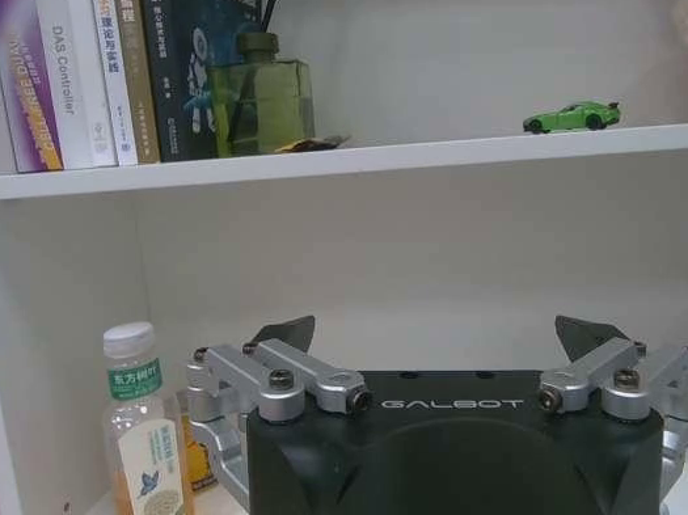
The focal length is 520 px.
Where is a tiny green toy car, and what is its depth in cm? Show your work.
Position in the image: (592, 115)
Edges: (526, 120), (620, 113)
Span in pixels = sqrt((620 - 526)^2 + (120 - 113)^2) = 94 px
Physical span ≈ 7.8 cm
Depth = focal length * physical span / span in pixels = 520 * 7.8 / 94 = 43.1 cm
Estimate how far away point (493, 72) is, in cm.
61.4
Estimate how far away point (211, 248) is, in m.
0.649
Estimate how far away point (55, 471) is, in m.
0.481
